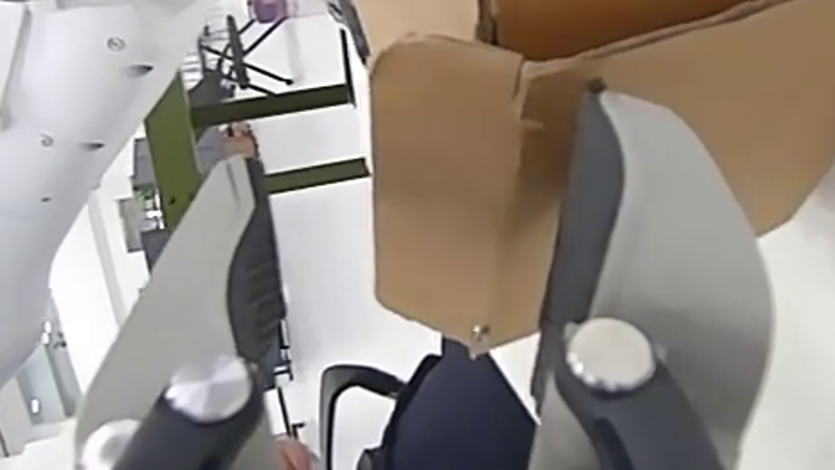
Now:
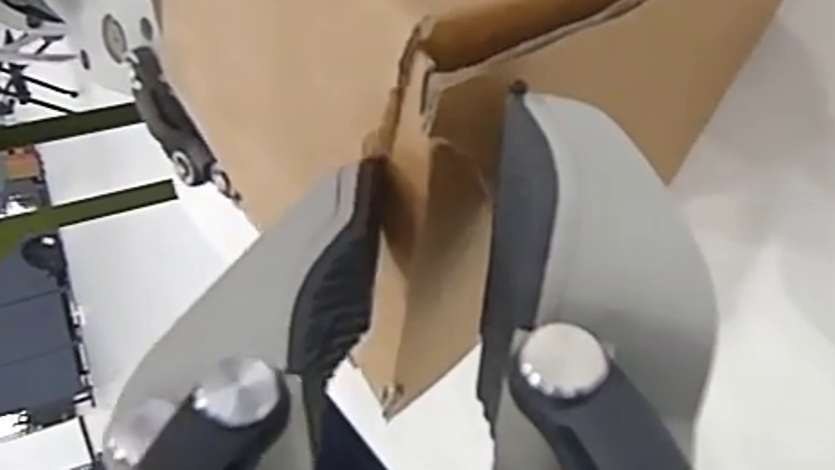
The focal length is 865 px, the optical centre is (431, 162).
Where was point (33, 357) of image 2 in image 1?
hidden
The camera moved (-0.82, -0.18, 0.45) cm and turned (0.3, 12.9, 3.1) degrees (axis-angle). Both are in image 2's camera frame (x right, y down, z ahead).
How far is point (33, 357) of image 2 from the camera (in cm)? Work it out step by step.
Match in image 1: hidden, so can't triangulate
Depth ≈ 501.2 cm
